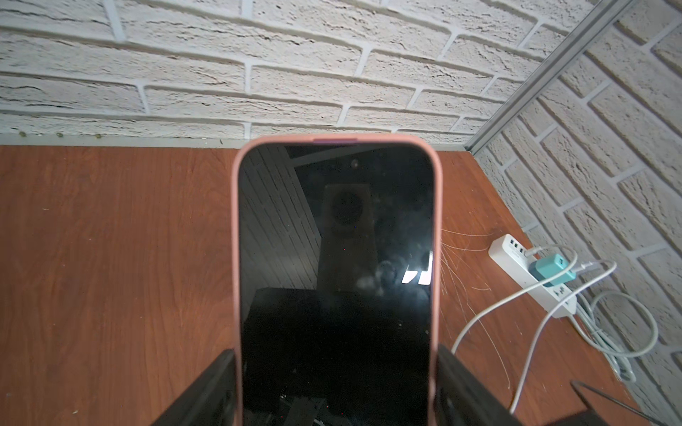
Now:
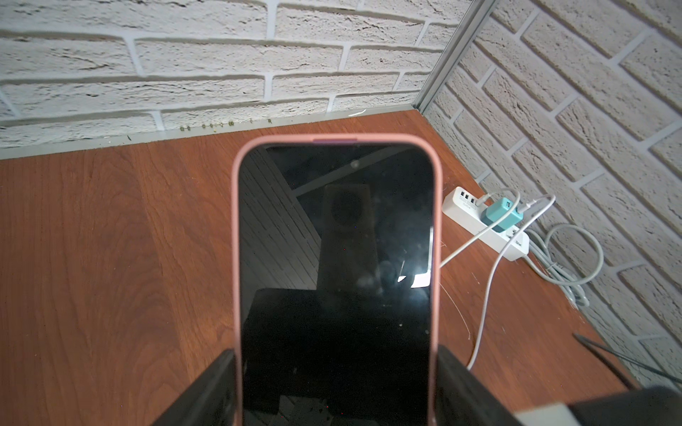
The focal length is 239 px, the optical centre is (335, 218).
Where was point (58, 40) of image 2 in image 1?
[199, 61]
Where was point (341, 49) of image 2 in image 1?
[413, 91]
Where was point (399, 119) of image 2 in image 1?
[452, 159]
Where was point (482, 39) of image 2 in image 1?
[546, 97]
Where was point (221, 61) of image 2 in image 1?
[312, 90]
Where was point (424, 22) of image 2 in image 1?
[493, 76]
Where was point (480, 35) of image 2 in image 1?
[545, 94]
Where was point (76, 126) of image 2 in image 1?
[186, 127]
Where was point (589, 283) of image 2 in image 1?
[638, 358]
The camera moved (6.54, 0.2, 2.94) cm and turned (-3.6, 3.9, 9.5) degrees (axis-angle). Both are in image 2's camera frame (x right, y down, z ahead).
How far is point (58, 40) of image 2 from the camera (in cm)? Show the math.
Same point in image 1: (199, 61)
Lens distortion: small, but non-square pixels can throw off triangulation
Estimated depth ≈ 24.6 cm
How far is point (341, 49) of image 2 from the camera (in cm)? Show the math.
Same point in image 1: (413, 91)
Lens distortion: small, but non-square pixels can throw off triangulation
Estimated depth ≈ 40.8 cm
